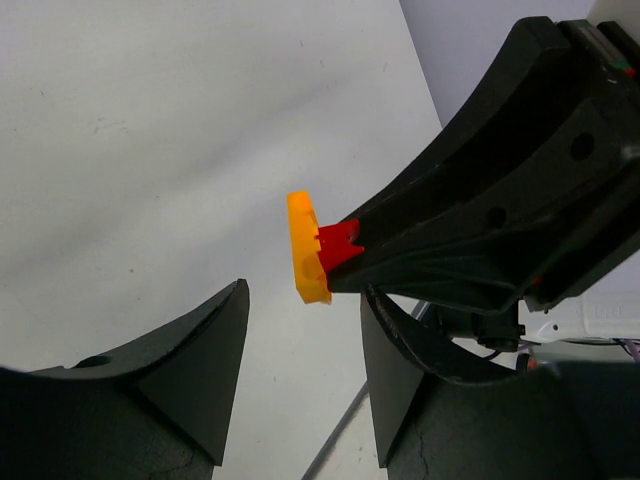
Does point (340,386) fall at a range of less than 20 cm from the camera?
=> Nope
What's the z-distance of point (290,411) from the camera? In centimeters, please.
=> Looks like 40.4 cm.
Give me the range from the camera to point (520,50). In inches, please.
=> It's about 4.9 in away.
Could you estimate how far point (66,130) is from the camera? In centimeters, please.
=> About 27.8 cm.
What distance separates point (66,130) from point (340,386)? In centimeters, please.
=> I get 37.3 cm.
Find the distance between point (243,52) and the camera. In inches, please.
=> 15.8 in.
